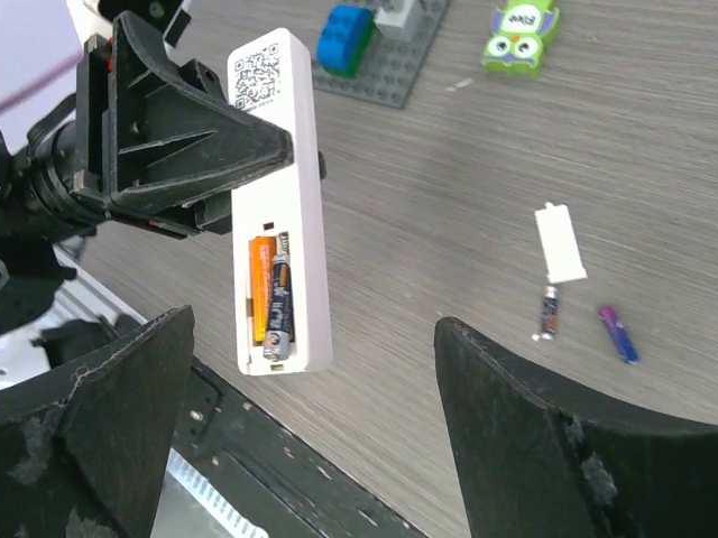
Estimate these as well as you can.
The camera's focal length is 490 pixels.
<question>How much more depth does the surface at column 494, row 461 have than the surface at column 582, row 455 (cm)? Return JSON.</question>
<answer>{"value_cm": 3.3}</answer>
<question>how far apart the surface at column 650, row 429 and the surface at column 494, row 461
Measure in cm. Return JSON.</question>
<answer>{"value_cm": 4.3}</answer>
<question>Range to the surface at column 451, row 220 (cm)? Return JSON.</question>
<answer>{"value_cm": 44.7}</answer>
<question>How far into the scene is the surface at column 504, row 100, counting from the camera (cm)? Return JSON.</question>
<answer>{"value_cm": 44.4}</answer>
<question>Does the surface at column 650, row 429 appear deeper in the image than the surface at column 606, row 133? Return JSON.</question>
<answer>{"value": false}</answer>
<question>What's the depth to the surface at column 443, row 193 (cm)? Return JSON.</question>
<answer>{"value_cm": 45.4}</answer>
<question>How far apart, point to point, are the surface at column 606, row 133 and the surface at column 443, row 193 (cm)? Return JSON.</question>
<answer>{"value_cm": 13.7}</answer>
<question>Next, the distance between the surface at column 582, row 455 and the surface at column 451, row 220. Measure in cm. Return JSON.</question>
<answer>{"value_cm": 38.8}</answer>
